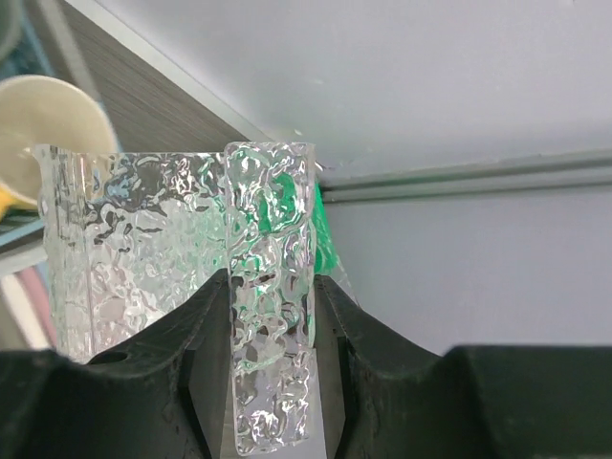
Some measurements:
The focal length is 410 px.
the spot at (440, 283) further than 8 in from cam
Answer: Yep.
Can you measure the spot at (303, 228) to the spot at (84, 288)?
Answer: 4.0 in.
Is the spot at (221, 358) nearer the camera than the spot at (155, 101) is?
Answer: Yep.
